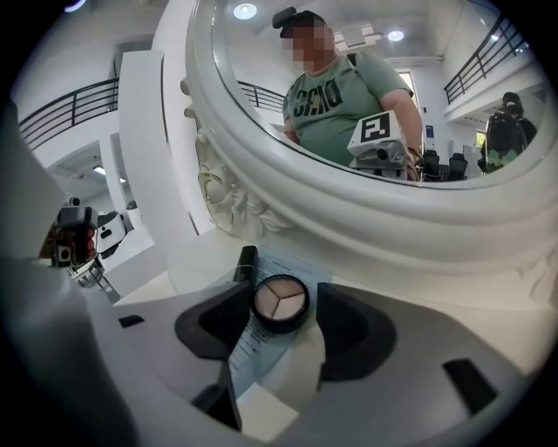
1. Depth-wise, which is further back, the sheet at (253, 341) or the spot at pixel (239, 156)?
The spot at pixel (239, 156).
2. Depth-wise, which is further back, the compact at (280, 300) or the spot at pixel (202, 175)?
The spot at pixel (202, 175).
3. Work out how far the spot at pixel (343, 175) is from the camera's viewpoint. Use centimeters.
About 9.0cm.
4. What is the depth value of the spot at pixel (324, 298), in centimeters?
About 7.7cm.
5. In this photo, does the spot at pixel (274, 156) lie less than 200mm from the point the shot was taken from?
Yes.
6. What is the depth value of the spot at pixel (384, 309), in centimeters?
About 4.7cm.
